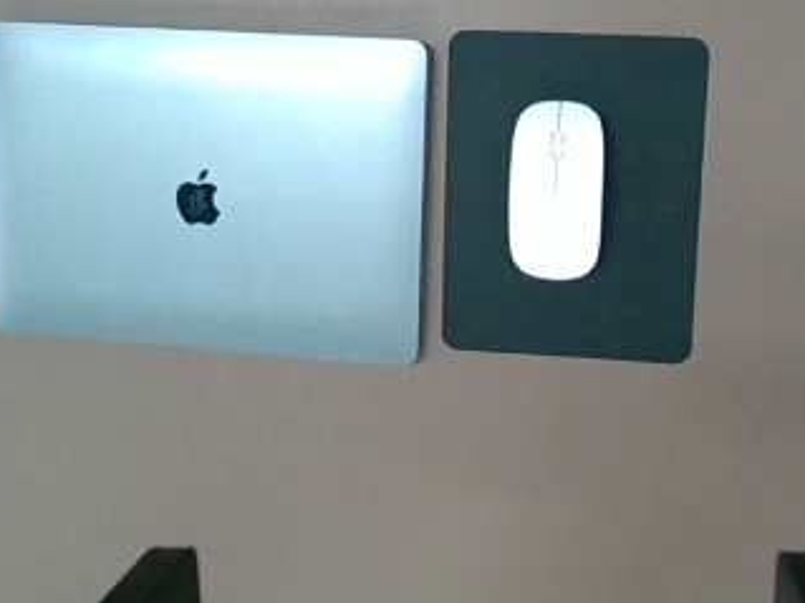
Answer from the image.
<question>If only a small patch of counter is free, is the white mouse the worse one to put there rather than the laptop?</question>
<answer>no</answer>
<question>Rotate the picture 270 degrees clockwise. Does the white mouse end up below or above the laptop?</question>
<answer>above</answer>
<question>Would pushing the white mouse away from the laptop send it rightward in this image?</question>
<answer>yes</answer>
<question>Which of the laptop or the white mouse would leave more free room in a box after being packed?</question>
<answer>the white mouse</answer>
